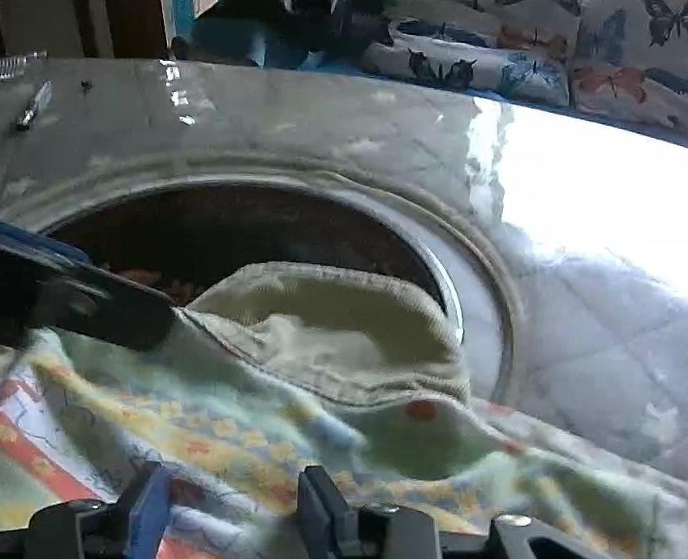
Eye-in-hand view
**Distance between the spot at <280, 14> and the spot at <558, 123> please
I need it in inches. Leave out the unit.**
44.1

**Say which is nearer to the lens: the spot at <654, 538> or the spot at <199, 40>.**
spot at <654, 538>

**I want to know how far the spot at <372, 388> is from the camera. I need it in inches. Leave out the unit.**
7.9

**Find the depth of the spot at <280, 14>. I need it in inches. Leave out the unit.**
54.9

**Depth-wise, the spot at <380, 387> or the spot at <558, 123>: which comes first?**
spot at <380, 387>

